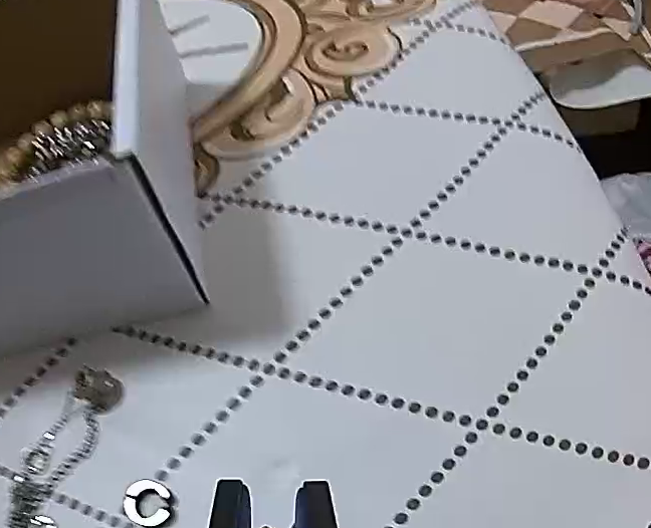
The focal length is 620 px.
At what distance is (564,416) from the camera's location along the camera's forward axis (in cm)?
16.1

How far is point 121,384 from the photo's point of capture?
181 millimetres

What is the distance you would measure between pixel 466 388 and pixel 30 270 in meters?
0.13

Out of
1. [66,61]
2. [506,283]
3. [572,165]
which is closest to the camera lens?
[506,283]

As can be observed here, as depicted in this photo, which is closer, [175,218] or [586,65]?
[175,218]

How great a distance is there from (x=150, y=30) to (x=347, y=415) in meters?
0.13

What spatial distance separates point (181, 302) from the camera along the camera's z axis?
187mm

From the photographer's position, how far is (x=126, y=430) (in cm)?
17.3

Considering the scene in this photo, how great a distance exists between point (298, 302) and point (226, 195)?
0.05 m

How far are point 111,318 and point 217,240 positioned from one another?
4.5cm

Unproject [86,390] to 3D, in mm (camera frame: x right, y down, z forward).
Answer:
(-71, 37, 173)

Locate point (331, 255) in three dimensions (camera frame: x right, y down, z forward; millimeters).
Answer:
(2, -3, 199)

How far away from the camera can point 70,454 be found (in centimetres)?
16.9

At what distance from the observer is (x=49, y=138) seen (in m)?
0.24

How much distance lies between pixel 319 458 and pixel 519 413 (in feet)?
0.19

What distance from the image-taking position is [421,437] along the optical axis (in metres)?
0.16

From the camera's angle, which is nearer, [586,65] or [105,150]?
[105,150]

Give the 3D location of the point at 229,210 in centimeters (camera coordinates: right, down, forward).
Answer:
(-3.3, -1.9, 21.4)

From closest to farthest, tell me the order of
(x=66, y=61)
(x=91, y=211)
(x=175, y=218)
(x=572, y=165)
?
1. (x=91, y=211)
2. (x=175, y=218)
3. (x=572, y=165)
4. (x=66, y=61)

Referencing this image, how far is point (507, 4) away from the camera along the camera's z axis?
63.4 centimetres

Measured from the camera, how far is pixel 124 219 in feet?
0.49

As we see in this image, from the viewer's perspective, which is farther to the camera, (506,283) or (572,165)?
(572,165)
